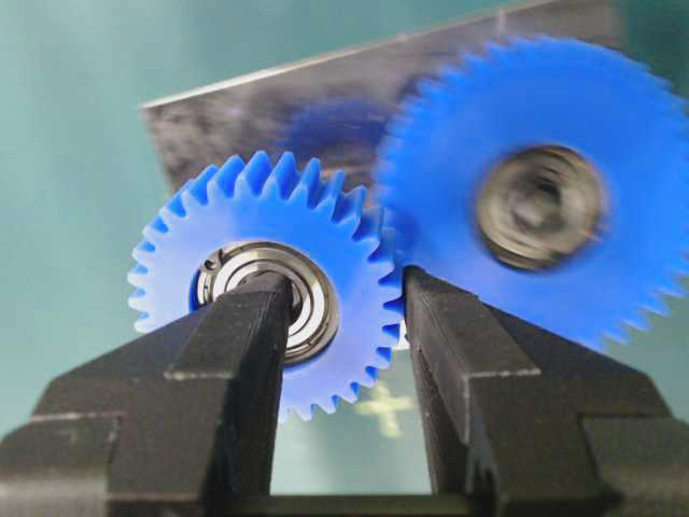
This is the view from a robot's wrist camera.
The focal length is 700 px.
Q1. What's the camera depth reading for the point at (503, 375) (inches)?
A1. 3.7 inches

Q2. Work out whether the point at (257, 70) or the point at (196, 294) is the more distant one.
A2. The point at (257, 70)

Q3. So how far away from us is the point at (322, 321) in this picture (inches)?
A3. 7.0 inches

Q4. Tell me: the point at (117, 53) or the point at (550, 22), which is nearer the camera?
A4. The point at (550, 22)

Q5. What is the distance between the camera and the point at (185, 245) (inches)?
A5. 6.8 inches

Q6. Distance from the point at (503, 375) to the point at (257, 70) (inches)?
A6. 6.6 inches

